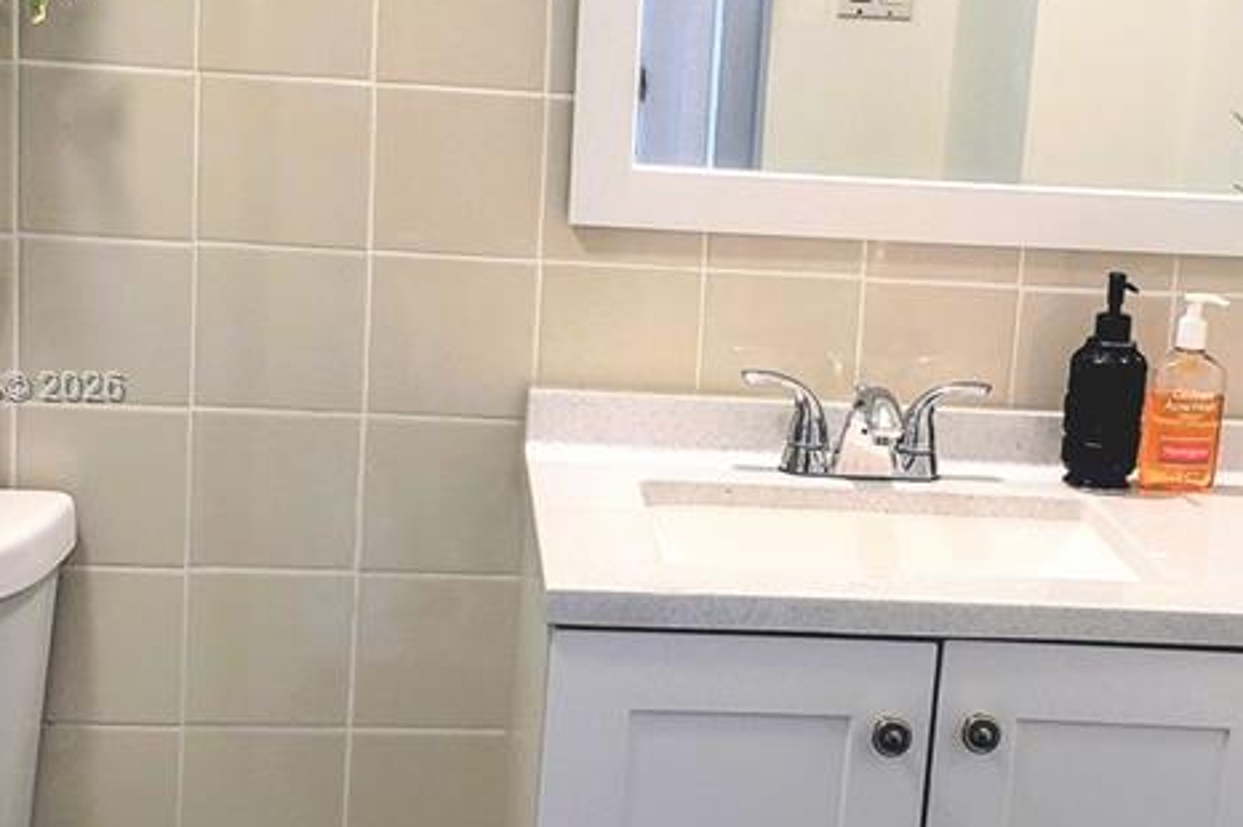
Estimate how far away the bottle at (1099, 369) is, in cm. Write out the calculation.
Edge pixels: (1121, 272), (1094, 492)
Real size ≈ 20.7 cm
Size in the image = sqrt((1121 - 1094)^2 + (492 - 272)^2) = 222 px
Focal length ≈ 2400 px
Distance = focal length * real size / size in the image = 2400 * 20.7 / 222 = 223.8 cm
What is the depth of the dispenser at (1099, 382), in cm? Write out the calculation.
Edge pixels: (1121, 272), (1094, 492)
Real size ≈ 20.6 cm
Size in the image = sqrt((1121 - 1094)^2 + (492 - 272)^2) = 222 px
Distance = focal length * real size / size in the image = 2400 * 20.6 / 222 = 222.7 cm
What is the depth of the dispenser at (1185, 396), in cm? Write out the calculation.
Edge pixels: (1198, 295), (1174, 497)
Real size ≈ 18.9 cm
Size in the image = sqrt((1198 - 1174)^2 + (497 - 295)^2) = 203 px
Distance = focal length * real size / size in the image = 2400 * 18.9 / 203 = 223.4 cm
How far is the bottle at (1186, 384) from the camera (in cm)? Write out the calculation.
Edge pixels: (1197, 296), (1174, 496)
Real size ≈ 18.7 cm
Size in the image = sqrt((1197 - 1174)^2 + (496 - 296)^2) = 201 px
Distance = focal length * real size / size in the image = 2400 * 18.7 / 201 = 223.3 cm
